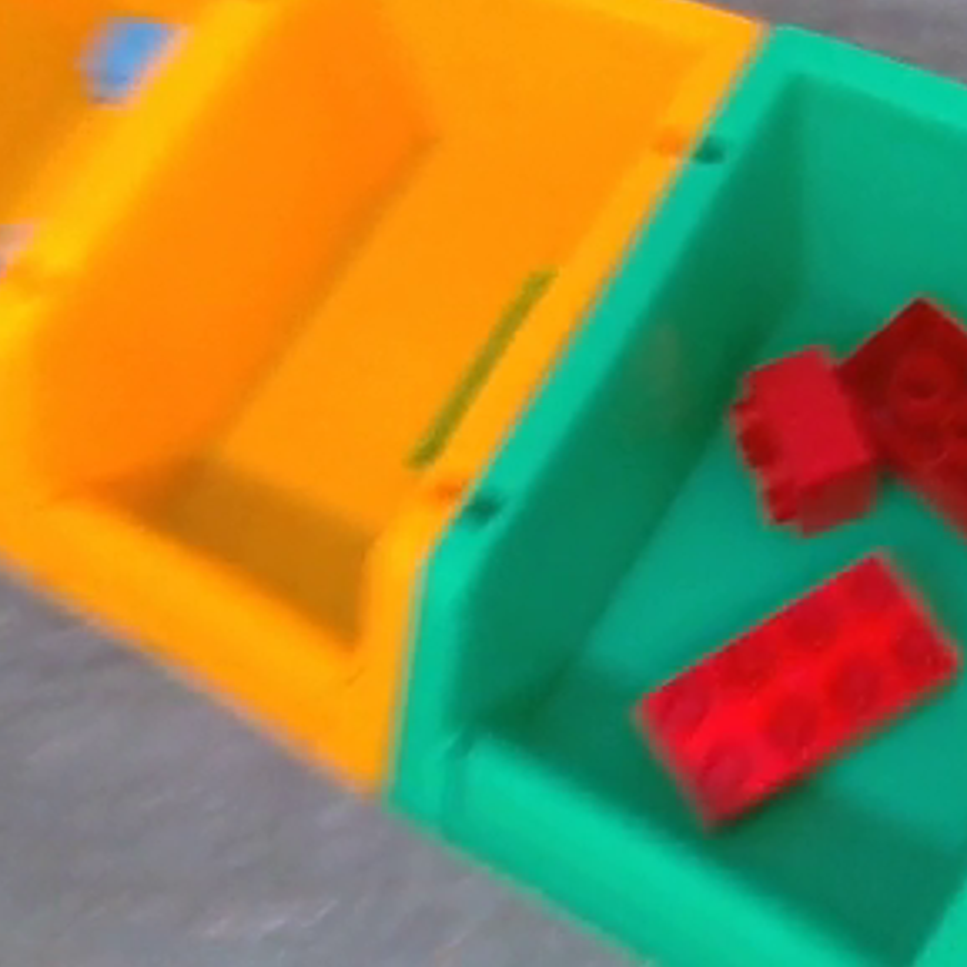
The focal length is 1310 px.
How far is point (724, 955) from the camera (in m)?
0.250
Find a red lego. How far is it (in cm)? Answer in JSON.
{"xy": [854, 650], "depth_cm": 28.4}
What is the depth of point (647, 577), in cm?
32.0
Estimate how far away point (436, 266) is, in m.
0.365
